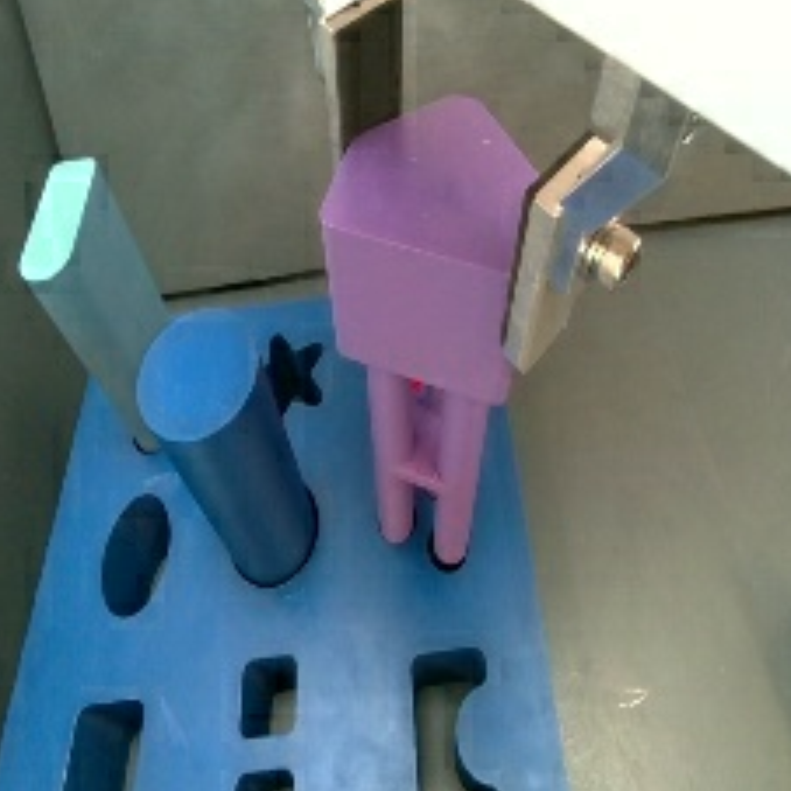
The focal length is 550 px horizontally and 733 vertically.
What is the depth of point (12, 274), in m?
0.324
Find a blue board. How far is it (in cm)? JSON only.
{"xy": [152, 656], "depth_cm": 23.9}
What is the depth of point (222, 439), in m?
0.174
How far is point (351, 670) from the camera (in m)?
0.232
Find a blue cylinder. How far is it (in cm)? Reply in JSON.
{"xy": [204, 390], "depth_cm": 17.8}
